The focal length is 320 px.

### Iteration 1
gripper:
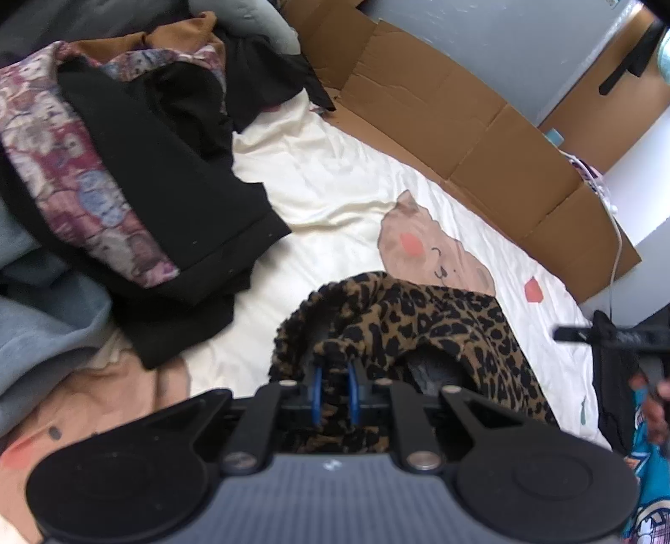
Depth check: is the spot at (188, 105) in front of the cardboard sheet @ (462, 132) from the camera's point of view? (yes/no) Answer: yes
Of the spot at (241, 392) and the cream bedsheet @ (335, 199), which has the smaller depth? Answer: the spot at (241, 392)
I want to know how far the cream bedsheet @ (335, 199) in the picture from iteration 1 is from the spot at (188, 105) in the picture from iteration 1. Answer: approx. 204 mm

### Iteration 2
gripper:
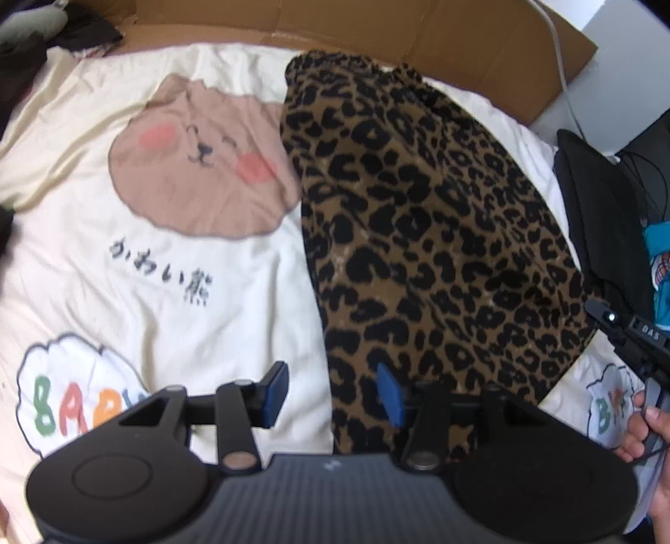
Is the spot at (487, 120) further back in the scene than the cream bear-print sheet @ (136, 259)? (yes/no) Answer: yes
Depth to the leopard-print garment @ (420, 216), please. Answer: approx. 248 mm

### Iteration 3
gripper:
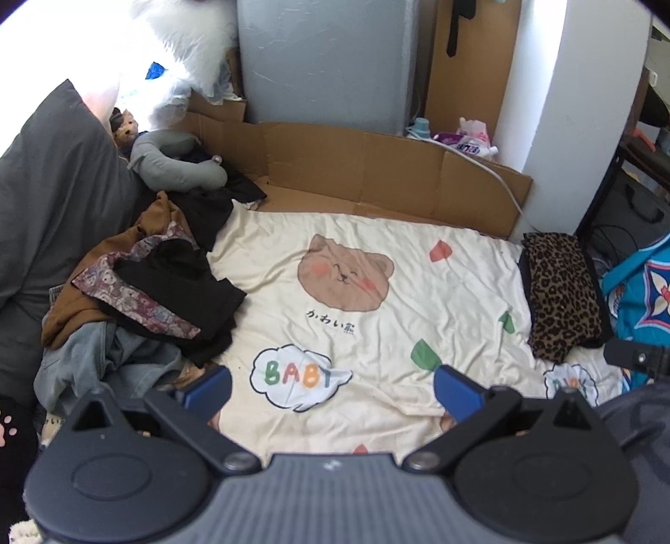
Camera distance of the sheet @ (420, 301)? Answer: approx. 635 mm
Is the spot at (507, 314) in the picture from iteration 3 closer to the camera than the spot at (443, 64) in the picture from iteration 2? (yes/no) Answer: no
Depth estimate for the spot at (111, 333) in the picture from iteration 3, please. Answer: approx. 438 mm
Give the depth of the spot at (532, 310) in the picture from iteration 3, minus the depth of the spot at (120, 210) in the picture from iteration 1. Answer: 429 mm
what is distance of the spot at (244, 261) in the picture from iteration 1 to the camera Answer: approx. 240 mm
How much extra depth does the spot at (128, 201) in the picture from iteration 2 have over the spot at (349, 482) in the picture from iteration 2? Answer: approx. 166 mm
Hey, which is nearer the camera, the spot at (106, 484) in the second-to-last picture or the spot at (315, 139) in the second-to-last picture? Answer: the spot at (106, 484) in the second-to-last picture
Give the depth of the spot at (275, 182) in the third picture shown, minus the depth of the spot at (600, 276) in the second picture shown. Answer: 639 mm
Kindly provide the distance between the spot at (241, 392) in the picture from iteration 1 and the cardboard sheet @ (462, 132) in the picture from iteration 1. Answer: approx. 586 mm
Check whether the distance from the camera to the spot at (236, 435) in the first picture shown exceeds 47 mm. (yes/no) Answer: yes
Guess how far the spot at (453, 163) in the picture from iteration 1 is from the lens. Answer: approx. 585 mm
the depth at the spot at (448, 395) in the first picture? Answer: approx. 87 mm
